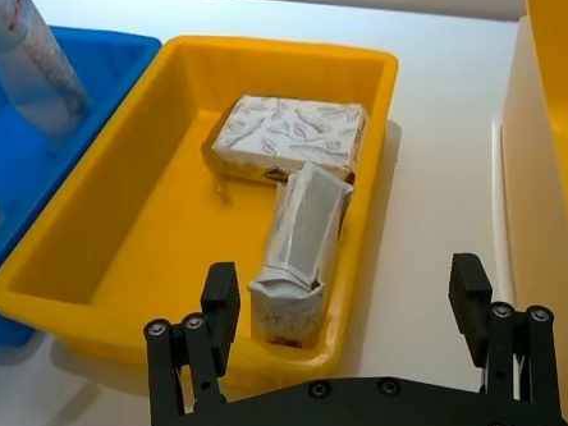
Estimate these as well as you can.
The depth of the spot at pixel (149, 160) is 0.367 m.
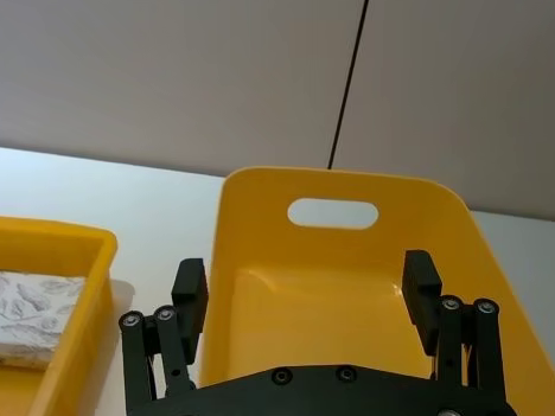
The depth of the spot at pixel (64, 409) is 0.297 m.
